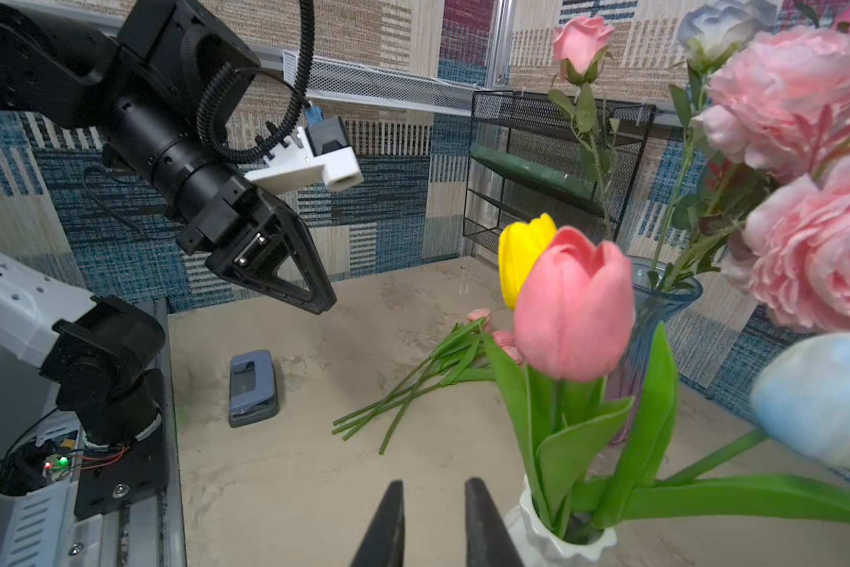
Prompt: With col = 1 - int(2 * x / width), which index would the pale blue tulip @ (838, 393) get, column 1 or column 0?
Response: Column 0

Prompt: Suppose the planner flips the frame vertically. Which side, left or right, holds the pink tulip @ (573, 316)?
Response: Right

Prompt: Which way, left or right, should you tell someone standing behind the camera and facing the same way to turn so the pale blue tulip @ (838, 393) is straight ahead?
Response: Right

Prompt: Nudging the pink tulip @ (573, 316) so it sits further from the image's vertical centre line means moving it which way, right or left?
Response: Right

